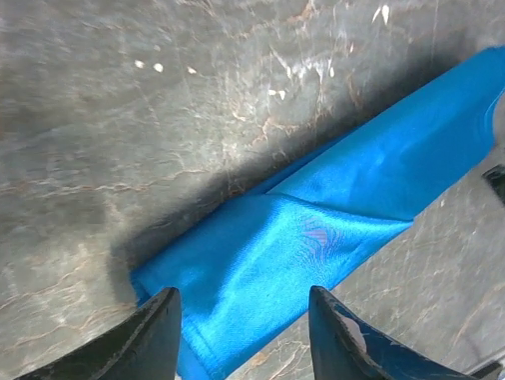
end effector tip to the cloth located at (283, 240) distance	5.2 centimeters
